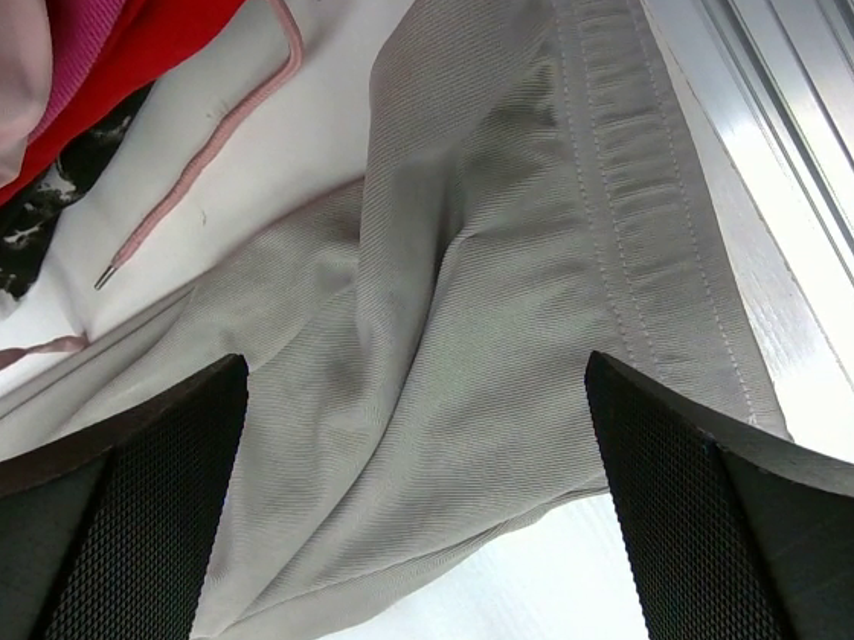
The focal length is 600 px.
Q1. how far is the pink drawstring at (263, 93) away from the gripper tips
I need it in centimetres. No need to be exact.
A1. 13

